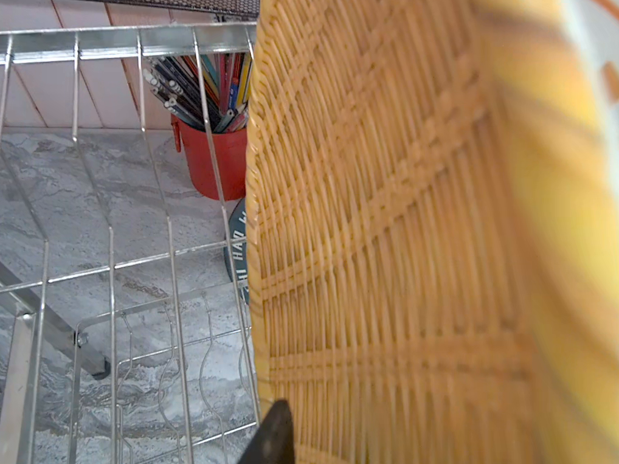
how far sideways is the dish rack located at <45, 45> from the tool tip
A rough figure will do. Left by 131 mm.
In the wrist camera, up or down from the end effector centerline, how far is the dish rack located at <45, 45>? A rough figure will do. Up by 60 mm.
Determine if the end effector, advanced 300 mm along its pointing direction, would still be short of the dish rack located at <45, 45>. No.
